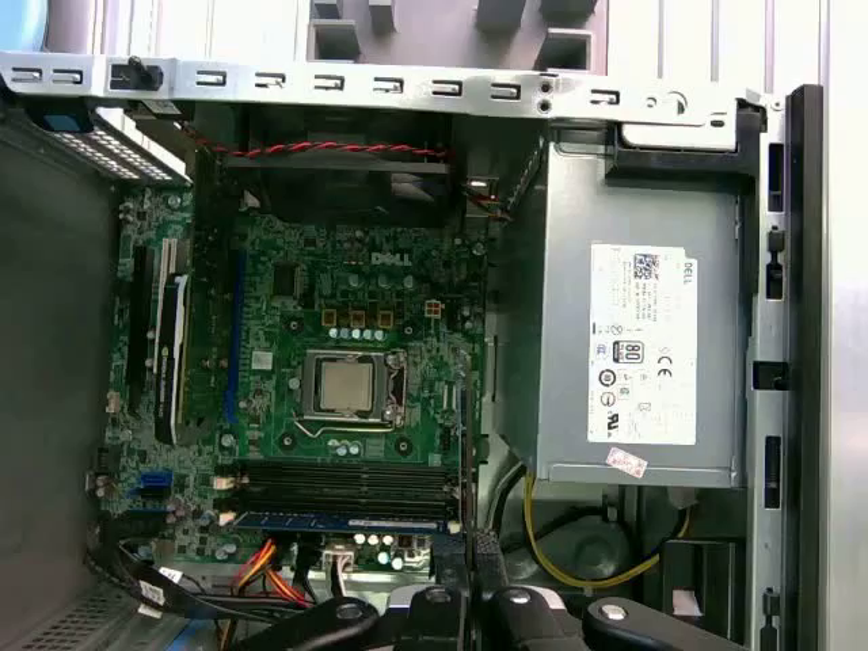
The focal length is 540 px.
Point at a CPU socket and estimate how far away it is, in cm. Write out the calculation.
Location: (350, 385)
Edges: (304, 384), (405, 388)
Size in pixels = sqrt((405 - 304)**2 + (388 - 384)**2) = 101 px
Physical size ~ 6.4 cm
Distance = focal length * physical size / size in pixels = 540 * 6.4 / 101 = 34.2 cm
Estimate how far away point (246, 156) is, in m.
0.21
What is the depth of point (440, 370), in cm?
35.0
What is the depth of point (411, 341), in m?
0.35
